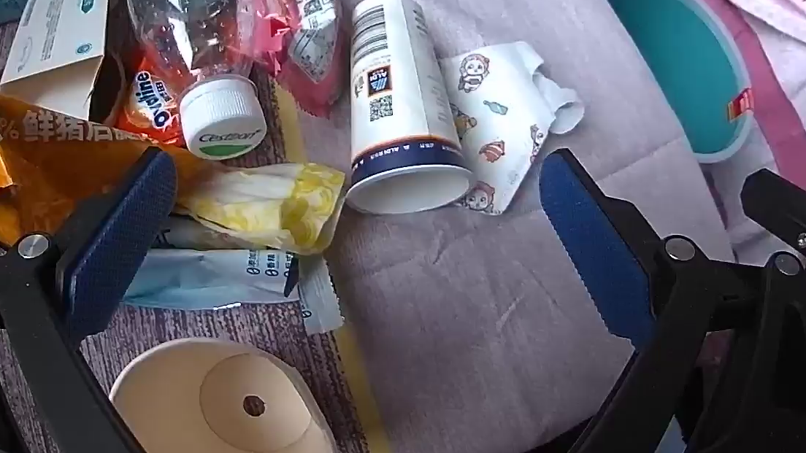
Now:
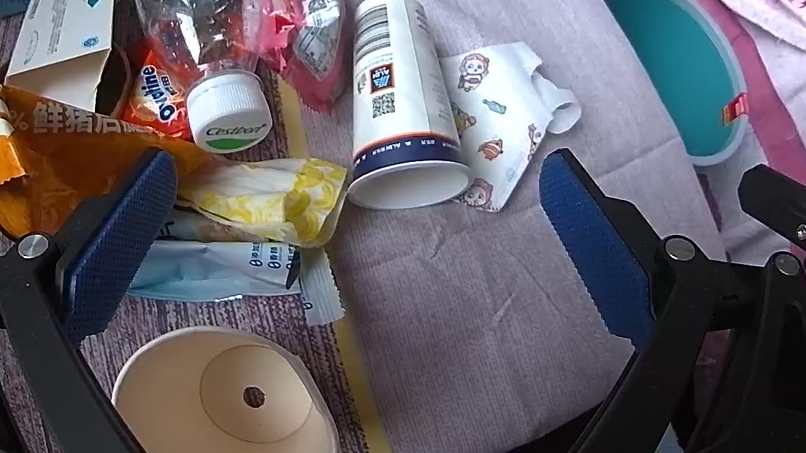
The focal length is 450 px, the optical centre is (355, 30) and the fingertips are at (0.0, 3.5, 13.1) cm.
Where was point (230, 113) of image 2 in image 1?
[223, 119]
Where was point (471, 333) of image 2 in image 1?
[476, 340]
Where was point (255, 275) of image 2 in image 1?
[253, 283]
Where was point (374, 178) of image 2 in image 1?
[373, 182]
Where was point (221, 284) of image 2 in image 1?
[219, 292]
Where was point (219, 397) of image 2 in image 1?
[219, 405]
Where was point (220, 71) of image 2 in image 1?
[213, 76]
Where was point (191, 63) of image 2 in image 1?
[184, 69]
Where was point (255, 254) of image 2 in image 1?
[252, 262]
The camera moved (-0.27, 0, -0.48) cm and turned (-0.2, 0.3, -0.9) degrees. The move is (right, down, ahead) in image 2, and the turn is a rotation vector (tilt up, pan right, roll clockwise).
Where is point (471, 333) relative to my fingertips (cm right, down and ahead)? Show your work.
Match in image 1: (476, 340)
Lens distortion: too large to triangulate
Depth by eye ≈ 18.2 cm
Right of the camera ≈ 5.8 cm
Down from the camera ≈ 15.2 cm
From the fingertips = (right, down, depth) - fingertips = (5.8, 15.2, 18.2) - (0.0, 3.5, 13.1) = (5.8, 11.7, 5.1) cm
Between the fingers? no
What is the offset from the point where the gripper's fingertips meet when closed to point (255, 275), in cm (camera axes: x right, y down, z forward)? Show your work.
Match in image 1: (253, 283)
Lens distortion: too large to triangulate
Depth by eye ≈ 16.7 cm
Right of the camera ≈ -4.2 cm
Down from the camera ≈ 10.4 cm
From the fingertips = (right, down, depth) - fingertips = (-4.2, 10.4, 16.7) - (0.0, 3.5, 13.1) = (-4.2, 6.9, 3.6) cm
Between the fingers? no
